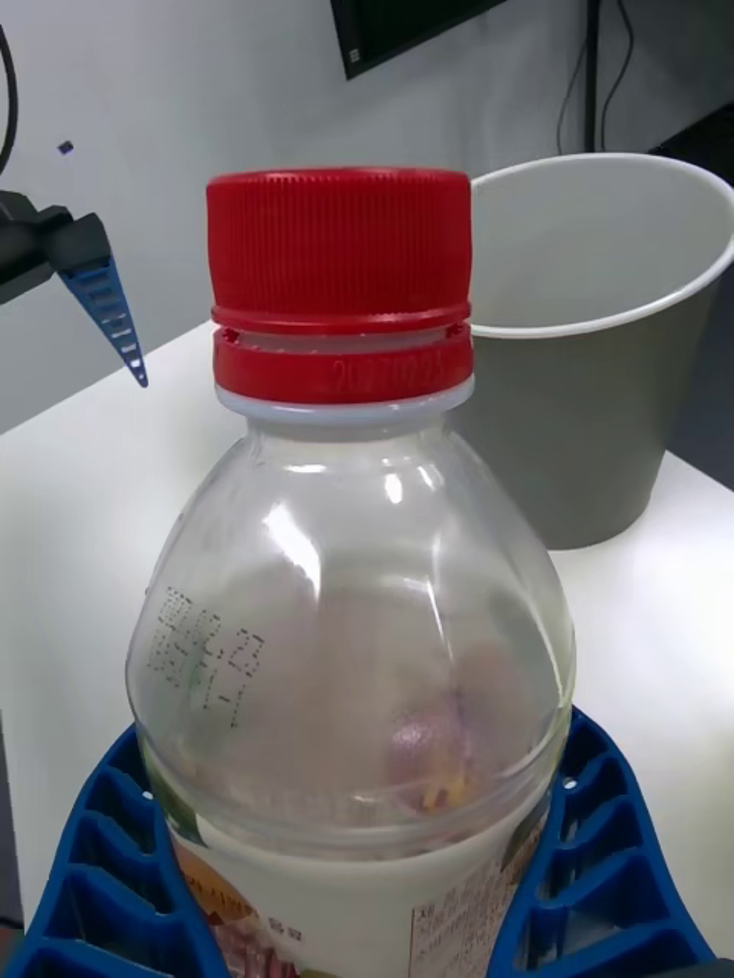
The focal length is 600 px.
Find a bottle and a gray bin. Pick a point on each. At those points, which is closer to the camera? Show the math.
Bottle: at (350, 691), depth: about 8.0 cm
Gray bin: at (569, 283), depth: about 48.1 cm
Depths: 8.0 < 48.1
Closer to the camera: bottle
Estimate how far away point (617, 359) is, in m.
0.317
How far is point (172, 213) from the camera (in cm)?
152.4
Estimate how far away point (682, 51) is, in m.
2.067
